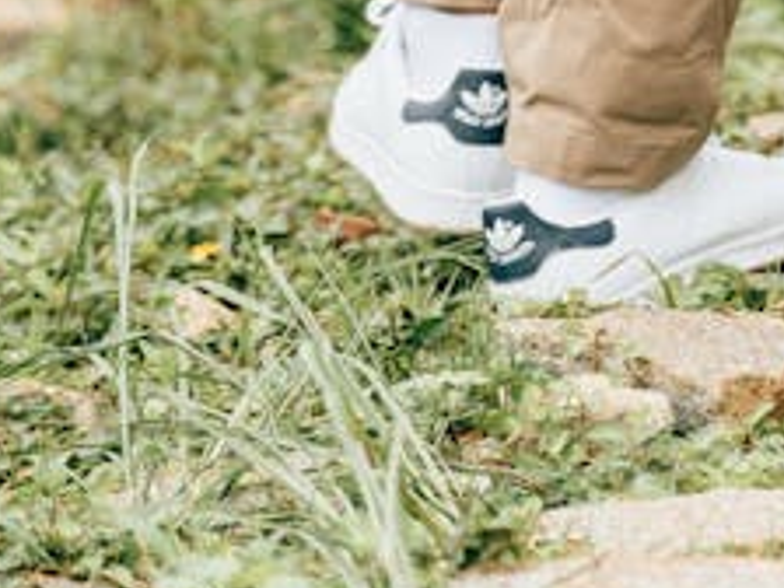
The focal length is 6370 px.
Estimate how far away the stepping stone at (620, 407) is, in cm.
448.8
